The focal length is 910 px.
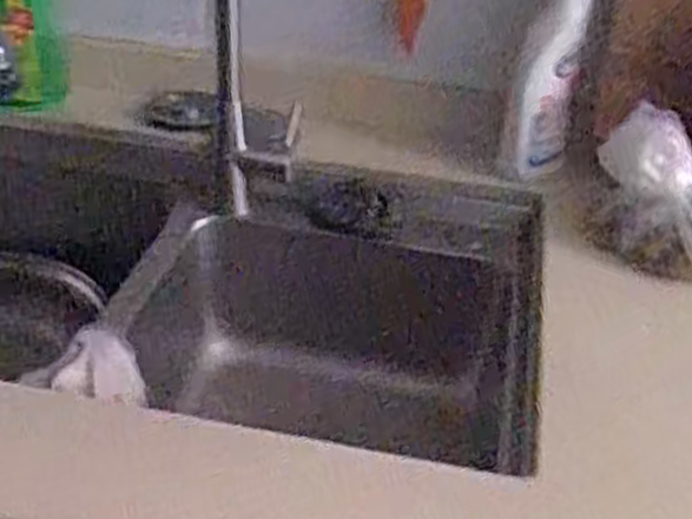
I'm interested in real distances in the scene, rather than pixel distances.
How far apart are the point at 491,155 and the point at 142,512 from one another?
0.505m

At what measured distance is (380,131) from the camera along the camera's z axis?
969mm

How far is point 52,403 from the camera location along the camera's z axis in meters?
0.590

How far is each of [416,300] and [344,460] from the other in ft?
1.201

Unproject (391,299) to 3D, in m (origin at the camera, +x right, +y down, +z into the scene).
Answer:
(0.045, 0.039, 0.899)

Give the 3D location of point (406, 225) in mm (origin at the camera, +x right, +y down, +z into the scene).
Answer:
(58, -32, 882)

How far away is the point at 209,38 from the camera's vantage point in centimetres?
100.3

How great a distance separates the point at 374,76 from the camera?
974 mm

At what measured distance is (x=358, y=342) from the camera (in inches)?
35.92

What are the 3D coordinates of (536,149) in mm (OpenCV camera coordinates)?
(181, -104, 865)

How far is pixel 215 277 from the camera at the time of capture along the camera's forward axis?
35.48 inches

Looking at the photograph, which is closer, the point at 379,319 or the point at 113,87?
the point at 379,319

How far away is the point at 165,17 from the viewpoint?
1064mm

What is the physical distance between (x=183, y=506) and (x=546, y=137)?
51.6 cm

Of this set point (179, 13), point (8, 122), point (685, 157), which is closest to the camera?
point (685, 157)

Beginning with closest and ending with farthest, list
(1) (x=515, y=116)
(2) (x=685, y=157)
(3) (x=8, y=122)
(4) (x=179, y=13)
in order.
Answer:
(2) (x=685, y=157) → (1) (x=515, y=116) → (3) (x=8, y=122) → (4) (x=179, y=13)

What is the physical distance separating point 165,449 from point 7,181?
57.7 centimetres

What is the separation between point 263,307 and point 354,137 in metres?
0.208

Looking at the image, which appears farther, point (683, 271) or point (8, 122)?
point (8, 122)

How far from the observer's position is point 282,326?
0.914m

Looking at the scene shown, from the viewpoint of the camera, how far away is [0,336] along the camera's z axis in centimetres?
93.1

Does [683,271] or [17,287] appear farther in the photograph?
[17,287]

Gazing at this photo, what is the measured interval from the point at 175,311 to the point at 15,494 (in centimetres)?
39.8
